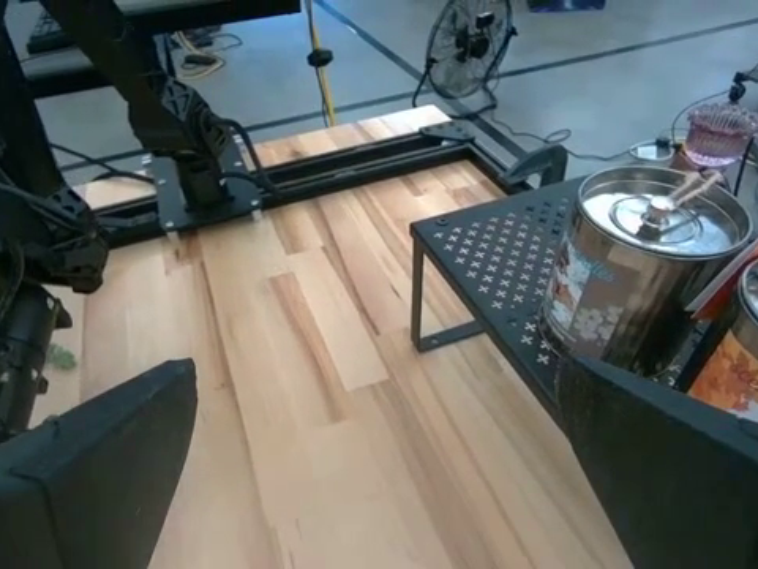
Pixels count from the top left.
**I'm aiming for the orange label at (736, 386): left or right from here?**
right

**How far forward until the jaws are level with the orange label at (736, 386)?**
8.1 centimeters

